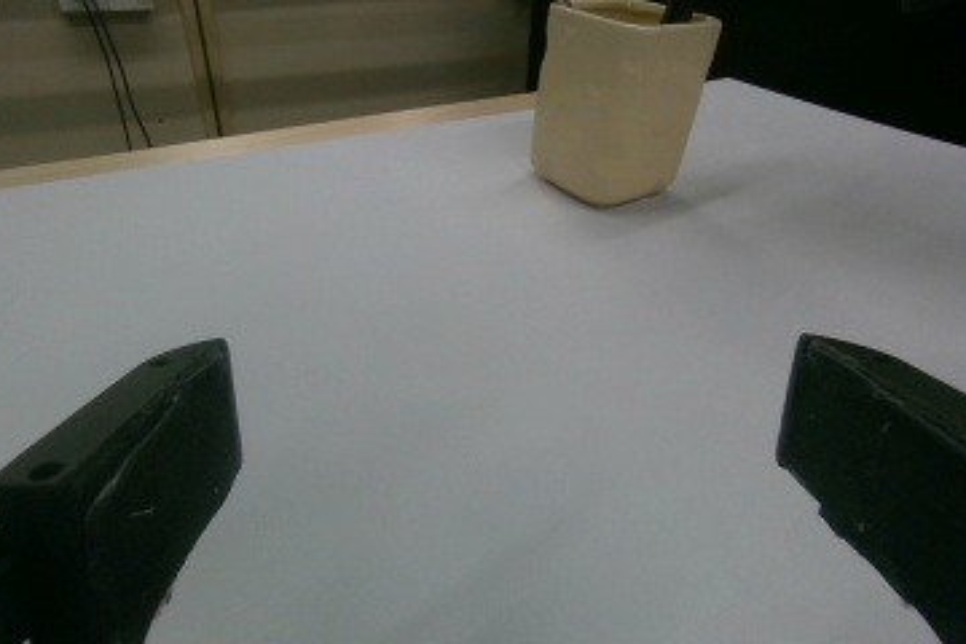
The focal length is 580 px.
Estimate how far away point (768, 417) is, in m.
0.233
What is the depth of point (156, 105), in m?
1.333
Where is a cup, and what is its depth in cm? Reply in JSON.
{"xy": [626, 63], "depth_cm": 31.9}
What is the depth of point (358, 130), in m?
0.526
